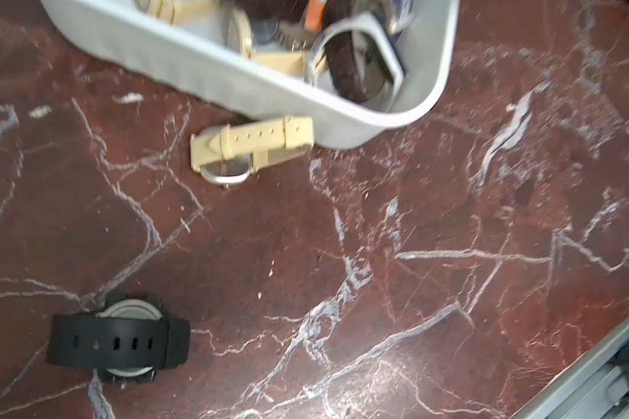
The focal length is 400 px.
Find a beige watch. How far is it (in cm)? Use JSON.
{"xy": [239, 150], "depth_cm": 22.6}
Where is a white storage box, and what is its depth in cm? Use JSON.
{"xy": [183, 56], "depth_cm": 20.4}
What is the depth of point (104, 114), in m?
0.238
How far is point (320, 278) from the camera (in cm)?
26.6
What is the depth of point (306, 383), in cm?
25.3
